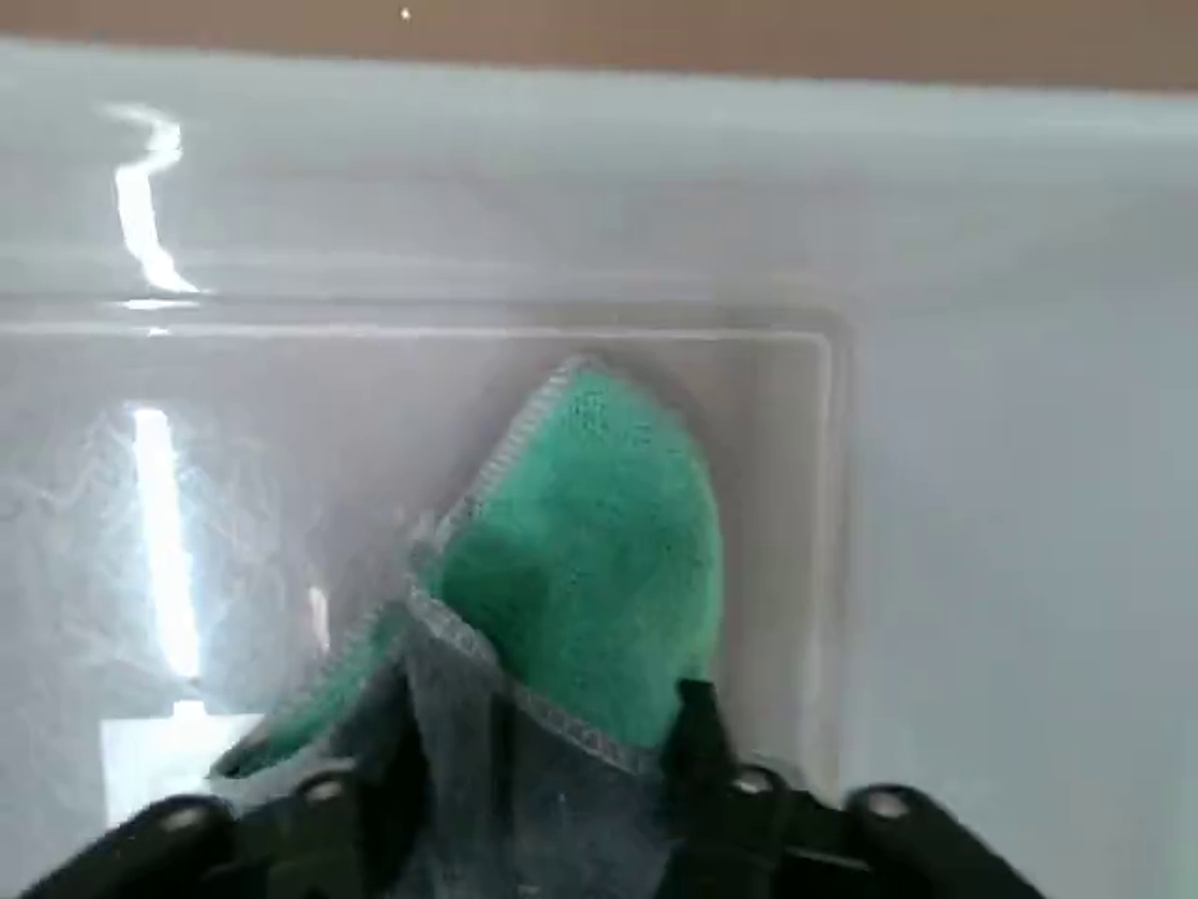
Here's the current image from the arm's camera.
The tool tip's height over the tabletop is 2 centimeters.
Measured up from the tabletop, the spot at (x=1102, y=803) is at 0 centimeters.
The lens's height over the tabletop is 17 centimeters.
